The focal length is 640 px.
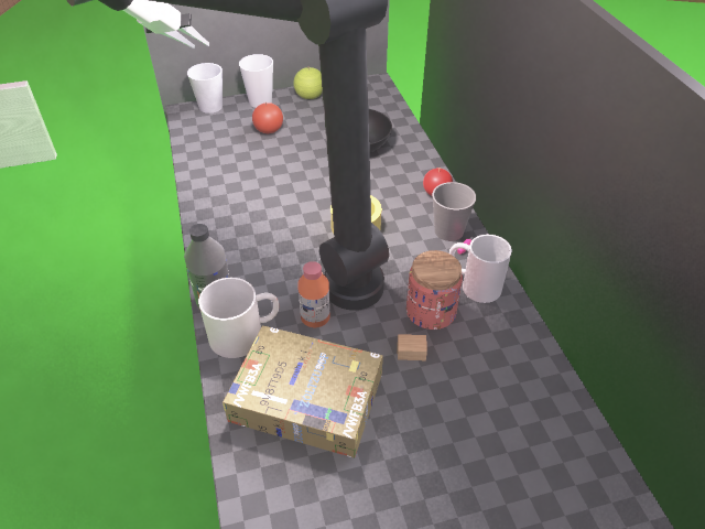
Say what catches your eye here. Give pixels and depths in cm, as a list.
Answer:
- cup [207,88]: 153.5 cm
- mug [231,304]: 110.3 cm
- block [412,347]: 105.1 cm

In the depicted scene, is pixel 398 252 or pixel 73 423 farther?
pixel 73 423

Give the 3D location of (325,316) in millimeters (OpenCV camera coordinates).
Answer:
(-47, 91, 1104)

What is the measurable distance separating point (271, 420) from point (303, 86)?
93.5 centimetres

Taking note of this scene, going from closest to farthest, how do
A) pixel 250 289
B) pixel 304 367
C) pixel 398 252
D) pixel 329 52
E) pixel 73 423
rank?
pixel 329 52 < pixel 304 367 < pixel 250 289 < pixel 398 252 < pixel 73 423

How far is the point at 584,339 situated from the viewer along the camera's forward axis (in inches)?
47.99

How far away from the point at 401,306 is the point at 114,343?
1.247 m

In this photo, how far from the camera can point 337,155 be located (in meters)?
0.945

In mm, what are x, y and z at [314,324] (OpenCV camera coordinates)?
(-66, 104, 1106)

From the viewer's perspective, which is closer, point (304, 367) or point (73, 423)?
point (304, 367)

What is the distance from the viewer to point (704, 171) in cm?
84.4

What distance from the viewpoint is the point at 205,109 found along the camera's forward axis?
5.201ft

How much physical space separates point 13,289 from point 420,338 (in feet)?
5.651

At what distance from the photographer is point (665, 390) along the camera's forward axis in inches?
39.76

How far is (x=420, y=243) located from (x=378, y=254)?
197 millimetres

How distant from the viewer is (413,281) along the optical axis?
105.6cm

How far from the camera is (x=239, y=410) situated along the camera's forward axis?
94.4 cm

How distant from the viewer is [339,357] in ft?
3.280
